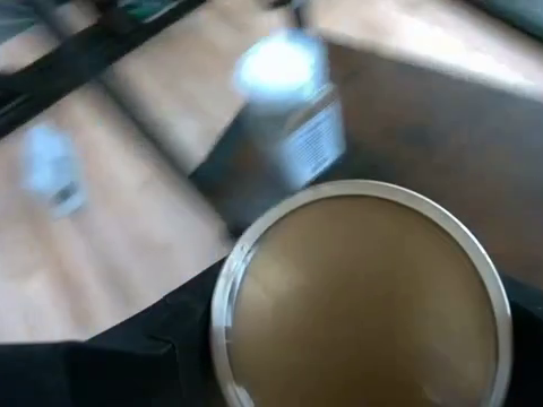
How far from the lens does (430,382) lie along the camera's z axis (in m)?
0.068

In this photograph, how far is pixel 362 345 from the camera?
72 millimetres

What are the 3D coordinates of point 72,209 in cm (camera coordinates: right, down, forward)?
(-24.1, 0.8, 47.6)

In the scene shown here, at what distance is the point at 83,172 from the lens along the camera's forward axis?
501 millimetres

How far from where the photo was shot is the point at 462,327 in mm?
68

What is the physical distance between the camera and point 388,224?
77mm

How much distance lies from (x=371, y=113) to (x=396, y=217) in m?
0.249

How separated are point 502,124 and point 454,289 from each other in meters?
0.263

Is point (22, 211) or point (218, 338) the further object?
point (22, 211)

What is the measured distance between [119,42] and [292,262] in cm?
59.6

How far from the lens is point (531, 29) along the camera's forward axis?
43.0 cm

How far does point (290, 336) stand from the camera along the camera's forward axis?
0.075 m

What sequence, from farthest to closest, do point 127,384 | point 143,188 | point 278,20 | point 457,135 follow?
point 278,20
point 143,188
point 457,135
point 127,384

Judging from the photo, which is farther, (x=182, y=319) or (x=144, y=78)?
(x=144, y=78)

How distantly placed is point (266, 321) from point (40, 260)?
46.8 cm

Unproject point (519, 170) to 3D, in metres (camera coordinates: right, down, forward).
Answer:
(0.187, -0.025, 0.255)

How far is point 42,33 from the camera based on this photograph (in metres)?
0.643
